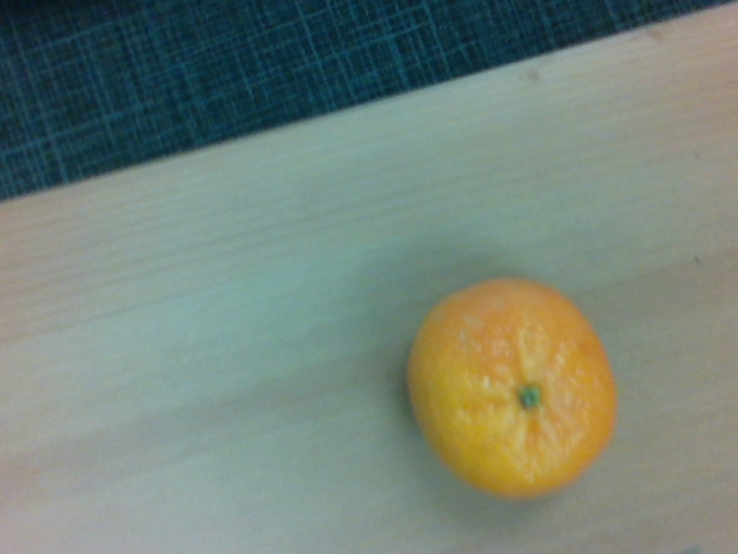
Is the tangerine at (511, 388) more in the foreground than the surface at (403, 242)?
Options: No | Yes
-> Yes
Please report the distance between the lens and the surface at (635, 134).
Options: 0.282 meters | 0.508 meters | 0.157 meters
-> 0.282 meters
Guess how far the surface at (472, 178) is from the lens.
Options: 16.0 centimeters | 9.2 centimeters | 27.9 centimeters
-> 27.9 centimeters
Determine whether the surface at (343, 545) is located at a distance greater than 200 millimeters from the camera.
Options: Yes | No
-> Yes
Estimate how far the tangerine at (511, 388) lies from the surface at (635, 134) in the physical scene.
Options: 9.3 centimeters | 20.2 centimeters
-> 9.3 centimeters
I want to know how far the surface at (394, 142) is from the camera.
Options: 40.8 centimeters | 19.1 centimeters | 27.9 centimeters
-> 27.9 centimeters
